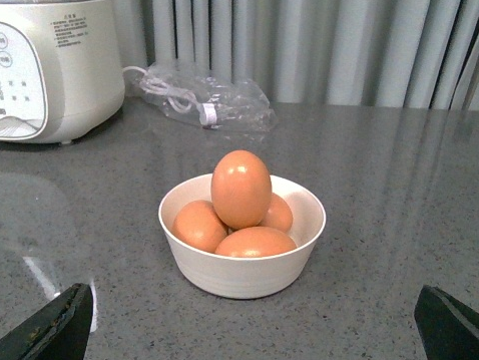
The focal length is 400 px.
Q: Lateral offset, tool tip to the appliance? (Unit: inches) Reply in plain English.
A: Something like 8.4 inches to the left.
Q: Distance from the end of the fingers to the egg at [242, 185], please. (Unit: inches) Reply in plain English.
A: I'd put it at 6.6 inches.
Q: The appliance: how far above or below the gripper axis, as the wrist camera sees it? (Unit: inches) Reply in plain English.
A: 0.3 inches up.
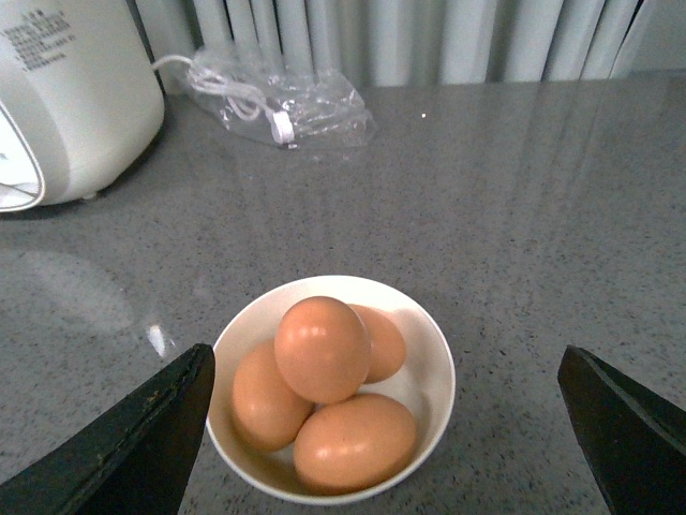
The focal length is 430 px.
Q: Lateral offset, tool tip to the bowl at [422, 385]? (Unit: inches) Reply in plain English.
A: Something like 1.2 inches to the right.
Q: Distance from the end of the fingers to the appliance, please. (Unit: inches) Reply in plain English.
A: I'd put it at 13.6 inches.
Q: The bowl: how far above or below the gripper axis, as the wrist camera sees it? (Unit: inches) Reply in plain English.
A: 3.6 inches down.
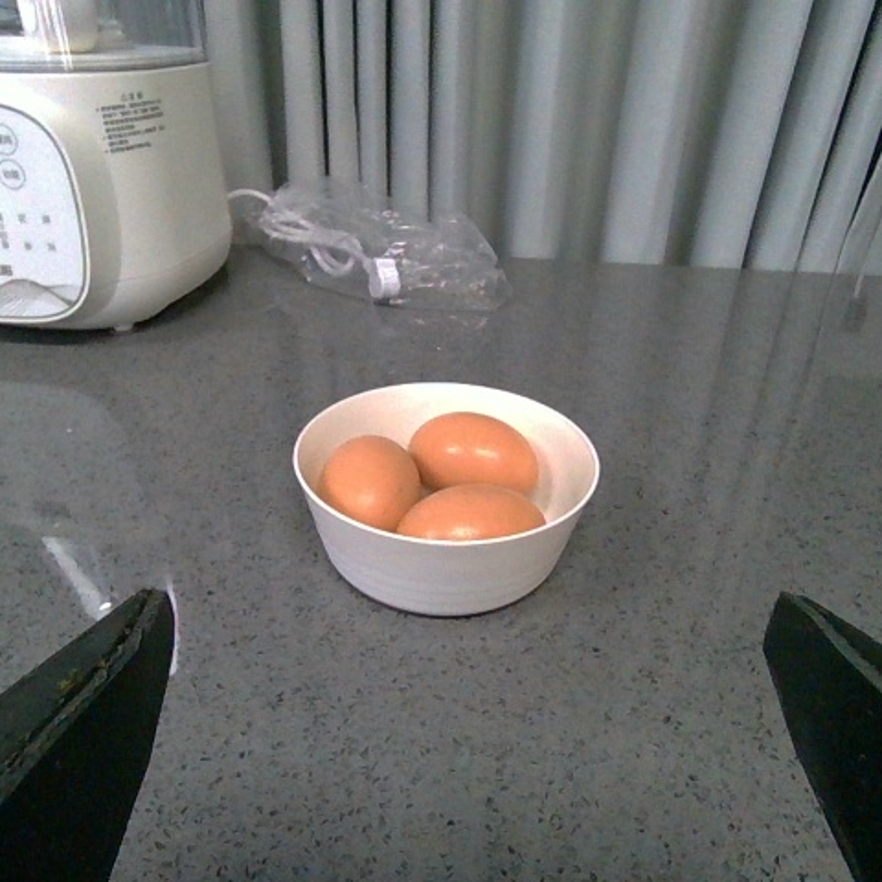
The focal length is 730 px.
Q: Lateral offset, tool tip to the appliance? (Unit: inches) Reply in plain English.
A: Something like 8.4 inches to the left.
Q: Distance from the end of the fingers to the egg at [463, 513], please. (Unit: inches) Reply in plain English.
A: I'd put it at 6.1 inches.
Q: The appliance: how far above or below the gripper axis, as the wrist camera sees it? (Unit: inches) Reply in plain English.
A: 0.7 inches up.
